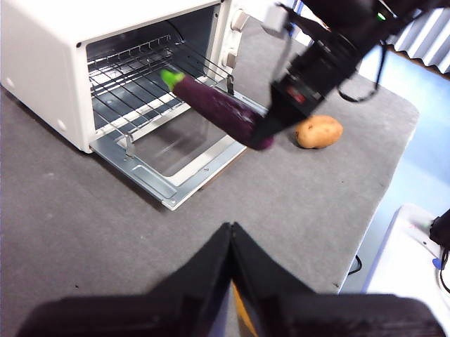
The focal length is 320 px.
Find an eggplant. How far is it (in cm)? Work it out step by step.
Pixel: (227, 112)
Edge pixels: (208, 119), (226, 94)
Size in pixels = √((226 − 208)² + (119 − 94)²) = 31 px
Physical size ≈ 3.8 cm
Depth = focal length × physical size / size in pixels = 320 × 3.8 / 31 = 39.2 cm
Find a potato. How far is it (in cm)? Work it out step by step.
Pixel: (320, 130)
Edge pixels: (295, 131), (342, 131)
Size in pixels = 342 − 295 = 47 px
Physical size ≈ 8.9 cm
Depth = focal length × physical size / size in pixels = 320 × 8.9 / 47 = 60.6 cm
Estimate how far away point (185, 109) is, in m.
0.563
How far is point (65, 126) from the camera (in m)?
0.451
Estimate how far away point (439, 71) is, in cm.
292.7
